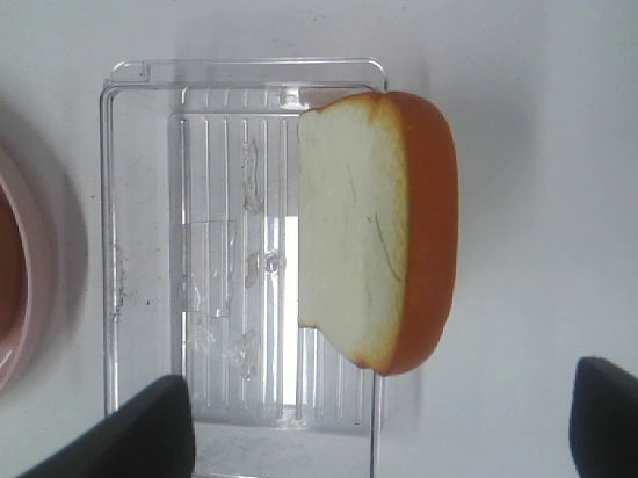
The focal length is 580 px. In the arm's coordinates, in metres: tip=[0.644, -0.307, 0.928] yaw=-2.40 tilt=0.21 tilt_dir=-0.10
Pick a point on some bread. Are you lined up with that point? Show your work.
Bread: at (377, 157)
Where the gripper would land: (396, 312)
Offset right in the picture ≈ -0.009 m
Offset up in the picture ≈ 0.048 m
Picture right, in the arm's axes = (cos(yaw), sin(yaw)) = (cos(-2.40), sin(-2.40)) = (-0.737, -0.675)
Picture up, in the arm's axes = (-sin(yaw), cos(yaw)) = (0.675, -0.737)
Move = offset right × picture right + offset up × picture up = -0.009 × (-0.737, -0.675) + 0.048 × (0.675, -0.737) = (0.039, -0.029) m
New position = tip + move = (0.644, -0.307) + (0.039, -0.029) = (0.683, -0.336) m
Distance to move = √(0.039² + (-0.029)²) = 0.049 m
Lined up (within 0.02 m)? 0.049 ≥ 0.02, so no
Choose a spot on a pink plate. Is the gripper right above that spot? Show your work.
Pink plate: at (19, 342)
Where the gripper would land: (396, 312)
Offset right in the picture ≈ -0.210 m
Offset up in the picture ≈ -0.057 m
Picture right, in the arm's axes = (cos(yaw), sin(yaw)) = (cos(-2.40), sin(-2.40)) = (-0.737, -0.675)
Picture up, in the arm's axes = (-sin(yaw), cos(yaw)) = (0.675, -0.737)
Move = offset right × picture right + offset up × picture up = -0.210 × (-0.737, -0.675) + (-0.057) × (0.675, -0.737) = (0.116, 0.184) m
New position = tip + move = (0.644, -0.307) + (0.116, 0.184) = (0.760, -0.123) m
Distance to move = √(0.116² + 0.184²) = 0.218 m
Lined up (within 0.02 m)? 0.218 ≥ 0.02, so no
